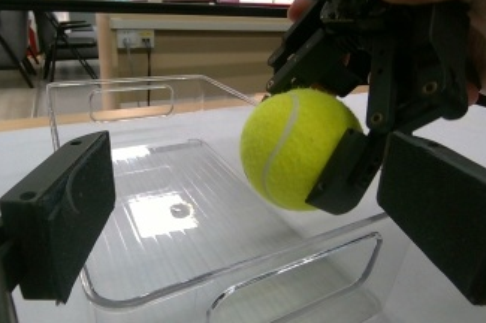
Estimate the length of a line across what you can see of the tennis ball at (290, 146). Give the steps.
True size ≈ 6.1 cm
Opposite edges: (261, 194), (324, 92)
Apparent size = √((324 - 261)² + (194 - 92)²) = 120 px
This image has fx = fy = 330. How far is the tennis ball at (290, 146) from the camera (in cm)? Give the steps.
Distance from the camera = focal length × true size / apparent size = 330 × 6.1 / 120 = 16.8 cm
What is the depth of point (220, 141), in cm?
39.4
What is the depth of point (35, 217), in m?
0.06
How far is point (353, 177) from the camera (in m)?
0.14
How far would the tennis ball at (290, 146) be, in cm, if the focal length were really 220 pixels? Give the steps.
Distance from the camera = focal length × true size / apparent size = 220 × 6.1 / 120 = 11.2 cm
